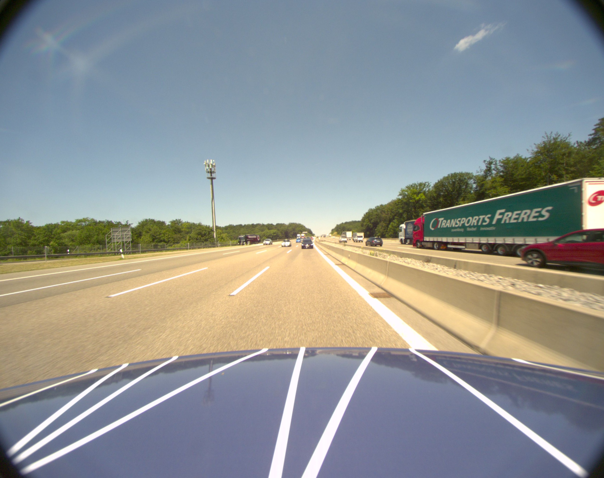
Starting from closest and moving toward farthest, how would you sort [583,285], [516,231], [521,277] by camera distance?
[583,285] → [521,277] → [516,231]

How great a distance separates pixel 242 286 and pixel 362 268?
472cm

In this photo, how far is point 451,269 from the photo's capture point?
20.1ft

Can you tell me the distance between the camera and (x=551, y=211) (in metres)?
11.4

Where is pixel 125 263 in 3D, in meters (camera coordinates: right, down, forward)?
(-14.35, 1.76, 17.10)

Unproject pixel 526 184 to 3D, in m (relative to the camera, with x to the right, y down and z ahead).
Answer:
(67.47, -17.10, 64.04)

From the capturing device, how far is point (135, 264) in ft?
52.9

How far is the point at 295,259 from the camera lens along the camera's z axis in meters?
16.9

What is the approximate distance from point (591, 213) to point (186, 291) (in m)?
17.6

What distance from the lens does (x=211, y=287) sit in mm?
7554

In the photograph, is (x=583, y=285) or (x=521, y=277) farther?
(x=521, y=277)

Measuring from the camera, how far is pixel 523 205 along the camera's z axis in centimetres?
1283

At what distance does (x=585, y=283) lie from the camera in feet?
22.1

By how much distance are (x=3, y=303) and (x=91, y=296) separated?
2058 millimetres

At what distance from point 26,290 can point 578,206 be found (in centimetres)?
2396

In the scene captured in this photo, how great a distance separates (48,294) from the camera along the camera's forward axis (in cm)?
708

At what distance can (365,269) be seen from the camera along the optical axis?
814 centimetres

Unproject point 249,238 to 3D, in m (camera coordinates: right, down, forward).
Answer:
(-18.27, -0.93, 71.71)

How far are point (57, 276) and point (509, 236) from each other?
1031 inches

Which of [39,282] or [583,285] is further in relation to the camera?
[39,282]

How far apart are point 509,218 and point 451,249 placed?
253 inches

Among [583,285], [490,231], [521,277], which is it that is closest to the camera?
[583,285]

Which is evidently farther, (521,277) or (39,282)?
(39,282)
